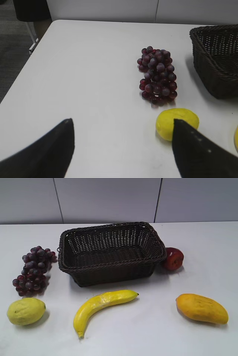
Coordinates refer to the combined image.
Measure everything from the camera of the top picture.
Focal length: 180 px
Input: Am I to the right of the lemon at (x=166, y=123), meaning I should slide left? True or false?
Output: false
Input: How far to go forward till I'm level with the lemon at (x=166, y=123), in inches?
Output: Still 7 in.
